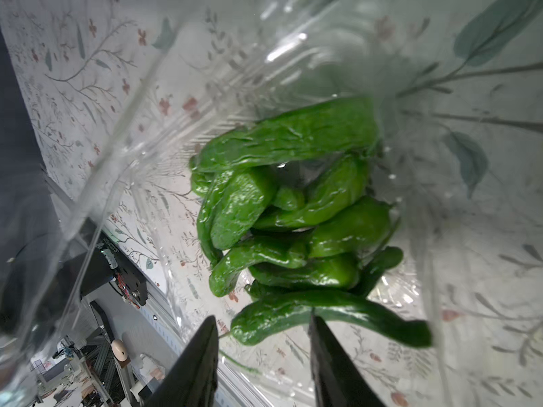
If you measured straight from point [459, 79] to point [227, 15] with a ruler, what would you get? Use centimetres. 12.2 cm
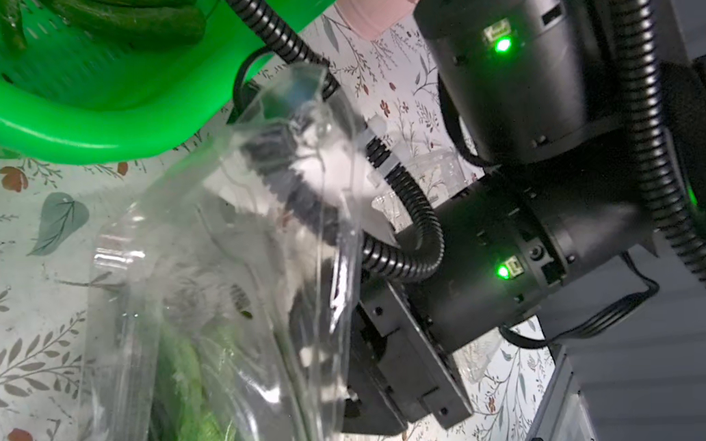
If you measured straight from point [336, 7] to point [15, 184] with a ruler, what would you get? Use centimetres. 35.0 cm
